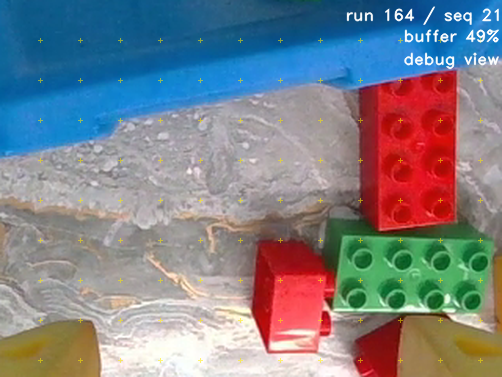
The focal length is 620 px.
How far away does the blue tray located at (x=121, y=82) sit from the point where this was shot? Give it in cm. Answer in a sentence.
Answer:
The scene depth at the blue tray located at (x=121, y=82) is 17.1 cm.
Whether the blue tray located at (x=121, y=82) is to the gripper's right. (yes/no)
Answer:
no
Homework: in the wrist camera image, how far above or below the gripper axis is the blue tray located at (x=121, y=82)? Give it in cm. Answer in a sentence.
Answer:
Seen from the wrist camera, the blue tray located at (x=121, y=82) sits off the gripper axis vertically, at 0.8 cm up.
